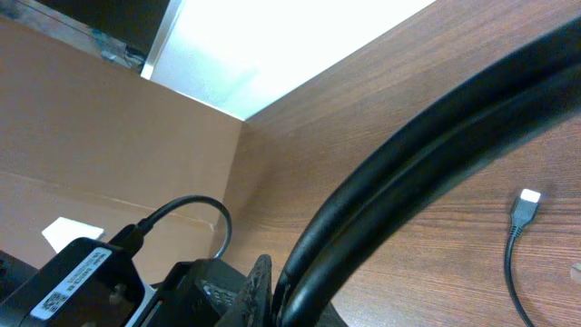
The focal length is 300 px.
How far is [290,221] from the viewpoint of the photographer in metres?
0.68

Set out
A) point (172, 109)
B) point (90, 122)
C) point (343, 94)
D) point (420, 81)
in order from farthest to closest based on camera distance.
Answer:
point (172, 109), point (90, 122), point (343, 94), point (420, 81)

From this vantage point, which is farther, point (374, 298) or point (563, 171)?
point (374, 298)

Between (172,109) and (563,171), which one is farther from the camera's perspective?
(172,109)

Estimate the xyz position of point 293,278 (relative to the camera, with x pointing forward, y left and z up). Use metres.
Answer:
(0.062, -0.001, -0.024)

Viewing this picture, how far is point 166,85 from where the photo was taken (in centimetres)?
100.3

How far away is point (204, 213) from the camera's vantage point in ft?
3.28

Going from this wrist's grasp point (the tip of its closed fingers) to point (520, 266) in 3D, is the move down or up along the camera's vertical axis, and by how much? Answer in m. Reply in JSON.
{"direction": "down", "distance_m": 0.075}

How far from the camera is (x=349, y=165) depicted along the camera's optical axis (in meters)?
0.58

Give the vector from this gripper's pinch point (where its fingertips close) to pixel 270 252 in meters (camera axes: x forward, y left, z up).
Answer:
(0.610, 0.043, -0.178)

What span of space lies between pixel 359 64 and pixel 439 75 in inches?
8.67

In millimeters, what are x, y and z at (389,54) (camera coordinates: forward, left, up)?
(586, -203, 216)

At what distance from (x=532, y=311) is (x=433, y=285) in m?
0.10

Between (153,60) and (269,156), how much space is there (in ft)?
1.52

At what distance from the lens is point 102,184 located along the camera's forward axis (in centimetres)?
85.0

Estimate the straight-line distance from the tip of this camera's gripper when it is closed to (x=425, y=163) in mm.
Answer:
62

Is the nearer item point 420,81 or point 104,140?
point 420,81

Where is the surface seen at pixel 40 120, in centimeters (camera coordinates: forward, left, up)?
(79.9, 67.8, 11.7)

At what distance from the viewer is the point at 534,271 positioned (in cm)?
29.9

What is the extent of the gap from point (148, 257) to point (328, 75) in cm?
73.7

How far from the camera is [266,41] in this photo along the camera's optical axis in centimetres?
72.3

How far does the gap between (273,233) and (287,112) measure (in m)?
0.36

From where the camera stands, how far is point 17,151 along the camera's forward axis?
0.76 metres

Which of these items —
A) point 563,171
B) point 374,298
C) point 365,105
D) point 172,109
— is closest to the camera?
point 563,171

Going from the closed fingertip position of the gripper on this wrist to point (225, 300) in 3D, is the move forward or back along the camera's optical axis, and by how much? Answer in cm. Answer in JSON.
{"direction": "forward", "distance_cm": 6.9}

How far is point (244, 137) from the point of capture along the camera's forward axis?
1.09m

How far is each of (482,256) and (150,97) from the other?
988 millimetres
